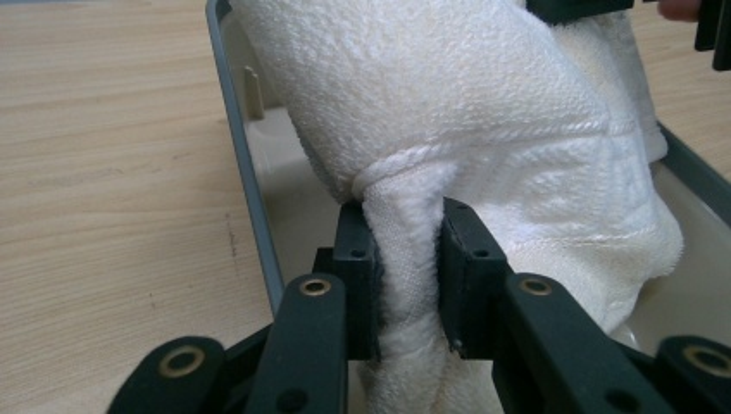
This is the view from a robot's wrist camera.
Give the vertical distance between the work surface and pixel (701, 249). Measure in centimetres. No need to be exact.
about 7 cm
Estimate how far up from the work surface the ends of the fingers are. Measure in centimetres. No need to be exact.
about 10 cm
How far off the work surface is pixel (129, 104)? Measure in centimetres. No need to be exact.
about 0 cm
